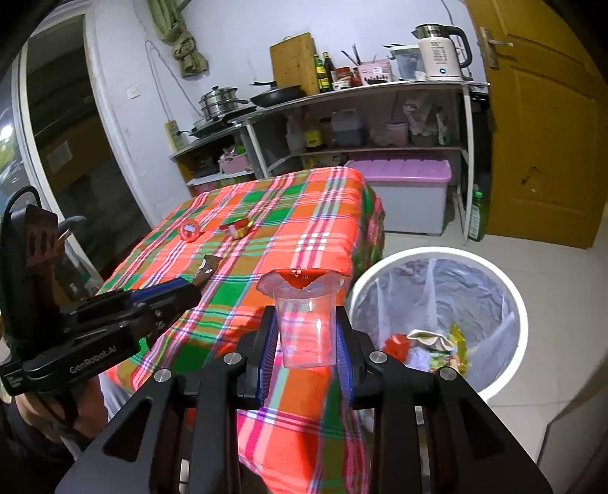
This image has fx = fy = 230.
Query: How far into the scene is the spot at pixel x=433, y=327, counting from the camera?
Result: ~38.0 cm
Query: How far away does the spot at pixel x=250, y=240 sit from the point where this was shot?
Result: ~38.9 cm
Query: how much deeper in the frame is the spot at pixel x=330, y=56 than the spot at pixel x=346, y=358
Result: ~87.6 cm
Query: What's the distance between the spot at pixel x=330, y=56 and the spot at pixel x=339, y=127?
Result: ~46.3 cm
Query: nearer the camera? the spot at pixel x=339, y=127 or the spot at pixel x=121, y=271
Result: the spot at pixel x=121, y=271
Query: Estimate, in the real 3D scene, the distance from the spot at pixel x=288, y=363 to the spot at pixel x=250, y=240.
Result: ~30.1 cm
Query: How far away from the viewer does the spot at pixel x=288, y=363 sit?
Result: ~11.0 cm
